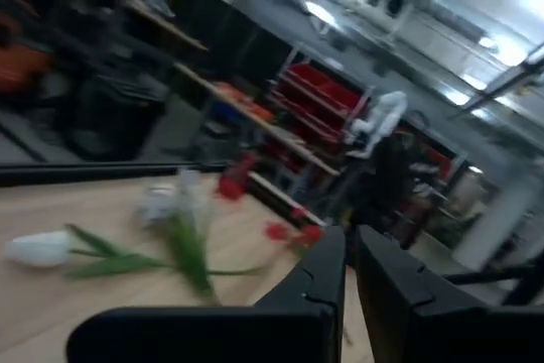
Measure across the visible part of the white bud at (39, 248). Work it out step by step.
Physical span ≈ 3.0 cm
Opposite edges: (38, 234), (42, 268)
Apparent span = √((42 - 38)² + (268 - 234)²) = 34 px
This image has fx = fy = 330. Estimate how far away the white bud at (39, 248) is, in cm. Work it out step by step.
Distance from the camera = focal length · physical span / apparent span = 330 · 3.0 / 34 = 29.1 cm
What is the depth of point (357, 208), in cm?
74.6
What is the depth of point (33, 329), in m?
0.244
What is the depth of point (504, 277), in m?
0.710
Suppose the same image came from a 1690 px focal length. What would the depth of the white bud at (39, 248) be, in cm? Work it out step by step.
Distance from the camera = focal length · physical span / apparent span = 1690 · 3.0 / 34 = 149.1 cm
